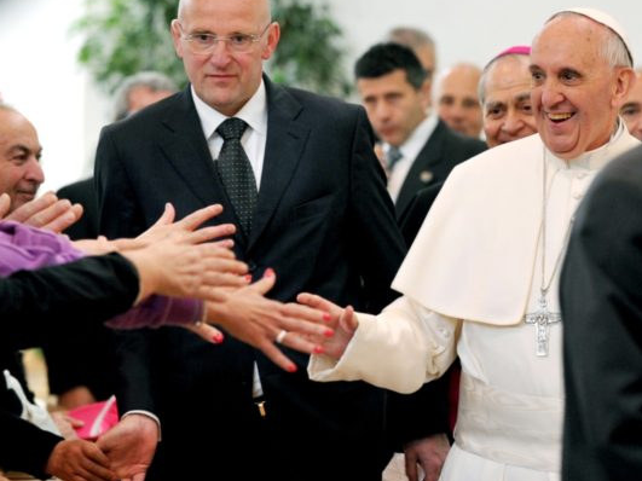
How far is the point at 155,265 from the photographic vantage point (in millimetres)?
2784

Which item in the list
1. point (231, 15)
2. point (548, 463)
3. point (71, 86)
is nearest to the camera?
point (548, 463)

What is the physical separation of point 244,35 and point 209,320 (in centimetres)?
154

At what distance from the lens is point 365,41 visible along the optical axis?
37.1ft

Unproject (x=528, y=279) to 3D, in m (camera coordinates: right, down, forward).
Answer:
(0.55, 0.10, 3.69)

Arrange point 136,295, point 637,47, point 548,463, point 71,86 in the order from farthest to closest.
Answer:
point 71,86 > point 637,47 > point 548,463 > point 136,295

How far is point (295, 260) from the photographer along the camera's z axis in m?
4.13

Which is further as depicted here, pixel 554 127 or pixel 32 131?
pixel 32 131

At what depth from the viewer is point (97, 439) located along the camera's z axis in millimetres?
4207

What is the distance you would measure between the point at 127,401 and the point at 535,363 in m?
1.18

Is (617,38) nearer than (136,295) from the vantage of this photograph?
No

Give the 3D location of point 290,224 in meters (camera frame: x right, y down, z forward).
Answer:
(-0.09, -0.05, 4.17)

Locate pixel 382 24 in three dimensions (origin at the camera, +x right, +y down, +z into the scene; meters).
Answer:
(0.50, -1.75, 11.24)

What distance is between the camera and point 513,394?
12.0 feet

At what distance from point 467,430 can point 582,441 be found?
4.50 ft

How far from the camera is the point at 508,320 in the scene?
3637 millimetres

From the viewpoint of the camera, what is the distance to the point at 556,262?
12.2 ft

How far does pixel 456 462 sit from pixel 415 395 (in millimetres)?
516

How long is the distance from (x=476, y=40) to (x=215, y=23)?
22.0ft

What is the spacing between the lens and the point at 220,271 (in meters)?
2.91

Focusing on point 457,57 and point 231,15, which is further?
point 457,57

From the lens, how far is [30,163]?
186 inches

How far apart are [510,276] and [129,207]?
1.21m
